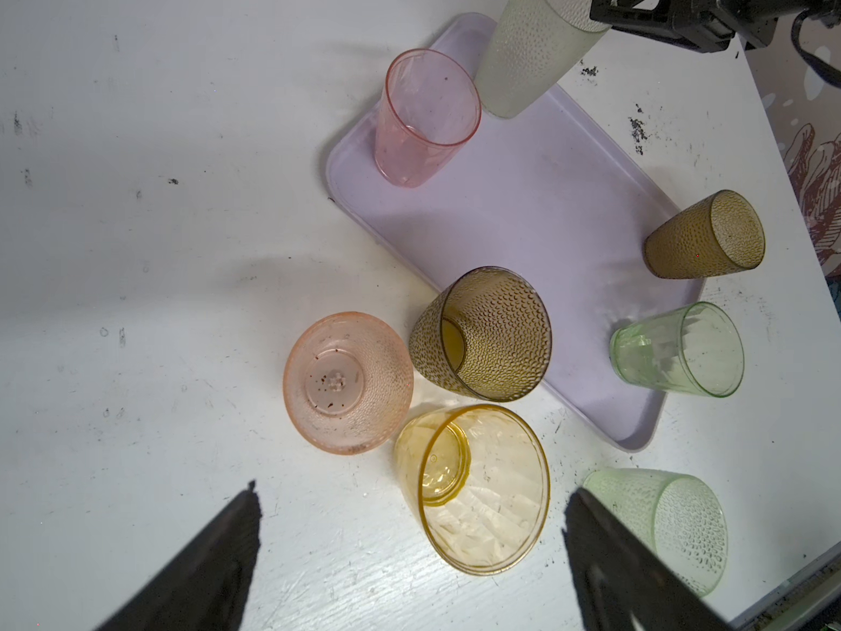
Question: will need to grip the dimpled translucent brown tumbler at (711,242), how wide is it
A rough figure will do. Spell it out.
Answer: Seven centimetres.

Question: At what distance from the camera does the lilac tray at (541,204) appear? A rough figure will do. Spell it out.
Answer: Thirty-seven centimetres.

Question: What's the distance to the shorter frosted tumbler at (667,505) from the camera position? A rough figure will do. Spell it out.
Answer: Twenty-six centimetres.

